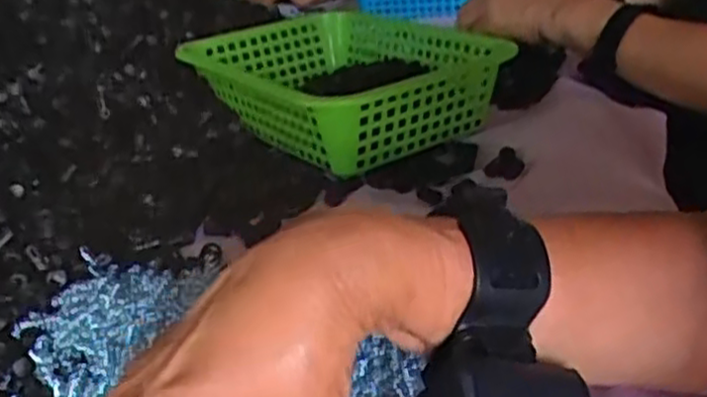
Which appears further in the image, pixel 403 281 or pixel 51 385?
pixel 51 385

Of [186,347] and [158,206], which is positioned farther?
[158,206]

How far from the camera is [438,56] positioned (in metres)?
0.702

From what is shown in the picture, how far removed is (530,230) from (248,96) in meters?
0.410

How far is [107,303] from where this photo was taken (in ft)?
1.320

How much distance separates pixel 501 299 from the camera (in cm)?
28.2

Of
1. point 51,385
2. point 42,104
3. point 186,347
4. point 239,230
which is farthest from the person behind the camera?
point 42,104

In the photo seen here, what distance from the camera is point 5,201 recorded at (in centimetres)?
50.1

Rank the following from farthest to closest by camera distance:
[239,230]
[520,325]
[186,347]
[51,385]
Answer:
1. [239,230]
2. [51,385]
3. [520,325]
4. [186,347]

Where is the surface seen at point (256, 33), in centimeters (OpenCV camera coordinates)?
(-9.8, -16.7, 75.7)

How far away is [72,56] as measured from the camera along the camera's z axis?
2.150ft

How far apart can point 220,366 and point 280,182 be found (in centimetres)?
36.5

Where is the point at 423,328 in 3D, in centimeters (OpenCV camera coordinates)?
(2.5, 4.7, 27.3)

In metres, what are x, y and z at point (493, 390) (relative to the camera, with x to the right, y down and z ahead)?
(0.050, 0.069, 0.268)

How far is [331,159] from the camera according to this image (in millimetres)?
595

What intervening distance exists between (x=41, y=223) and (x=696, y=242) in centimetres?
38.1

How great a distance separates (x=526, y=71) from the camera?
80.4cm

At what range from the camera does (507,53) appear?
63.6cm

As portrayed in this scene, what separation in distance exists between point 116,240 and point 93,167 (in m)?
0.101

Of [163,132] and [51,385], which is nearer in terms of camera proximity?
[51,385]

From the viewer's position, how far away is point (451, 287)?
0.270 m
